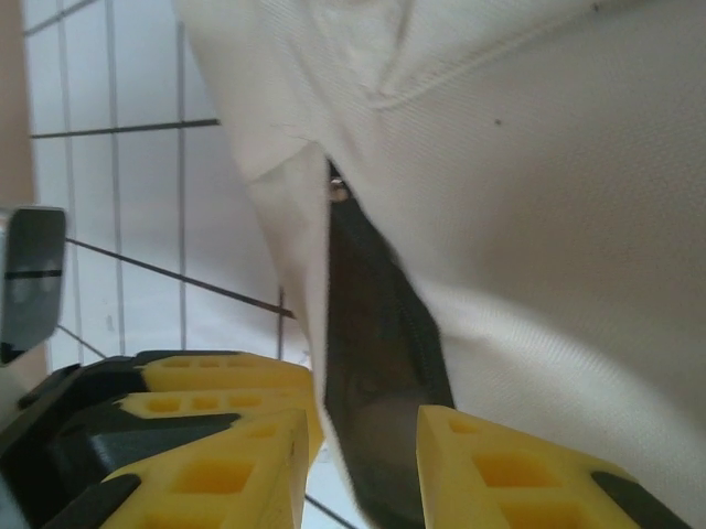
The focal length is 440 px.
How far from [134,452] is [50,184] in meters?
0.436

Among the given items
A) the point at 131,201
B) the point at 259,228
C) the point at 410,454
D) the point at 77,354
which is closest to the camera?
the point at 410,454

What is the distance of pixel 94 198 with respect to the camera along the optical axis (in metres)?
0.376

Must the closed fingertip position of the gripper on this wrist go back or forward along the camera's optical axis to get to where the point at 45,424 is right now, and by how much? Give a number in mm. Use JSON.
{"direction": "forward", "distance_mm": 29}

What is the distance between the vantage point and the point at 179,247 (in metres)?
0.293

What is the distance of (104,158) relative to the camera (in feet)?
1.162

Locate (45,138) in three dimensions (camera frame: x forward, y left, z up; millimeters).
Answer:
(438, 312, 133)

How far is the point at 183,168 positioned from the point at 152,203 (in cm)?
4.9

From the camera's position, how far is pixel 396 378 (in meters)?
0.155

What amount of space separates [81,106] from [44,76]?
0.309 ft

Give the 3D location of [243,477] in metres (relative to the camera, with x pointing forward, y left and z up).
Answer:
(0.071, 0.018, -0.034)

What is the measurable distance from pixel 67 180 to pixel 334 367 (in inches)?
15.18

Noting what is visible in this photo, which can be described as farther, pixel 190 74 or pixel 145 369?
pixel 190 74

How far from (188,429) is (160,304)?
225 millimetres

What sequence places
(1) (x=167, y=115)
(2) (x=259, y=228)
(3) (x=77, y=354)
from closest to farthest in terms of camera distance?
1. (2) (x=259, y=228)
2. (1) (x=167, y=115)
3. (3) (x=77, y=354)

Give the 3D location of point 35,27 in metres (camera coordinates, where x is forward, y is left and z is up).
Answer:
(0.420, 0.308, 0.236)

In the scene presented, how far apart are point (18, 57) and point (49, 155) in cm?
12.6

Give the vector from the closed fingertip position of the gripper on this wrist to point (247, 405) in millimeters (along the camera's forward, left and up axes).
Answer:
(46, 36, -9)

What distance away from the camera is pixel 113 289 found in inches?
14.57

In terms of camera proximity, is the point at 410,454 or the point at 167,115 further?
the point at 167,115

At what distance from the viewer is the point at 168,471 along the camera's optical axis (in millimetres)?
65

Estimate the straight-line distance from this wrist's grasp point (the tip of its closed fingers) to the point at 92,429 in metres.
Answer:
0.076

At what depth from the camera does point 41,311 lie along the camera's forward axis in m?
0.140

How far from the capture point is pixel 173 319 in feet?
1.009

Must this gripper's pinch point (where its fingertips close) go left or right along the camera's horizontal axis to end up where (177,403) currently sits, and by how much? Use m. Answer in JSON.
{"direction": "left", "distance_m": 0.056}

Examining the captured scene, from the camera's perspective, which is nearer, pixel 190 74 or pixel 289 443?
pixel 289 443

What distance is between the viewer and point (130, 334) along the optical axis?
1.171 ft
